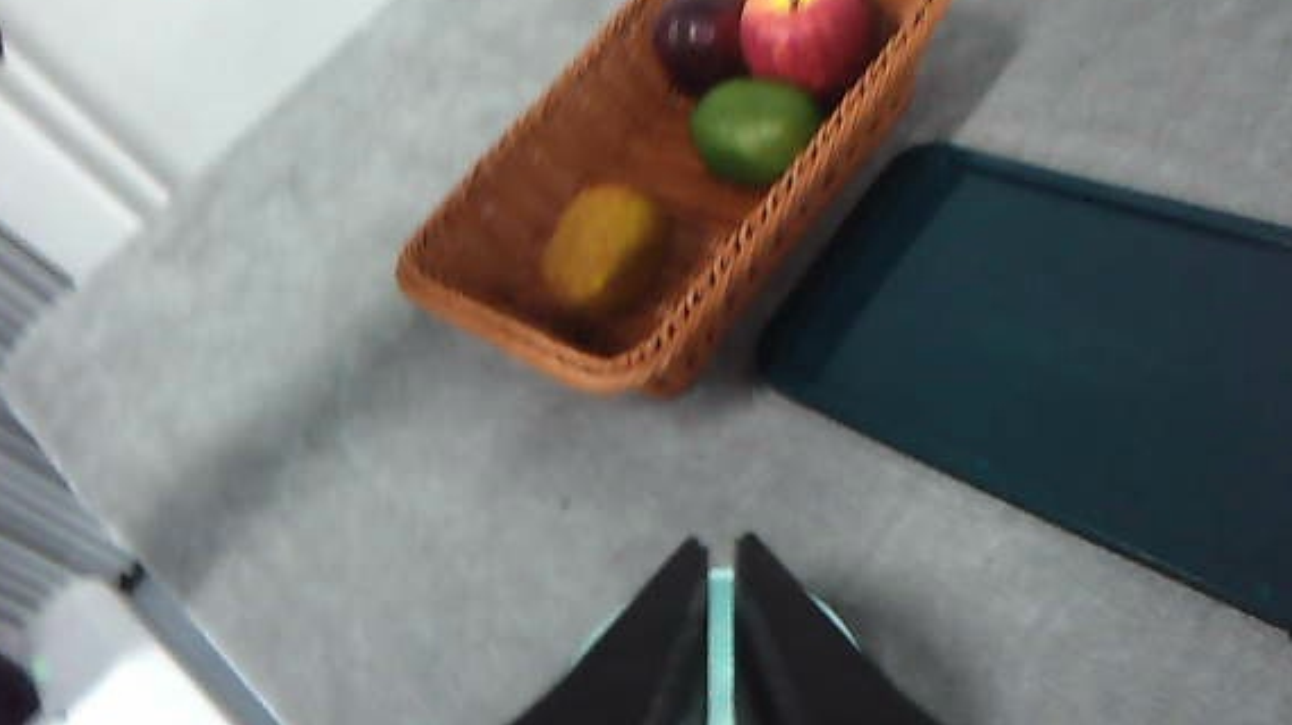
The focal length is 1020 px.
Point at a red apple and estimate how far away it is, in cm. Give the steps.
Position in the image: (805, 28)
Edge pixels: (747, 2), (872, 43)
Apparent span = √((872 − 747)² + (43 − 2)²) = 132 px
True span ≈ 6.8 cm
Depth = focal length × true span ÷ apparent span = 1020 × 6.8 ÷ 132 = 52.5 cm
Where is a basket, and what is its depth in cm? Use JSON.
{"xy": [610, 123], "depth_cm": 59.3}
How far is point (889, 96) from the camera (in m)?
0.526
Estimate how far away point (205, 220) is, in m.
0.743
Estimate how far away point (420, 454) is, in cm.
53.5
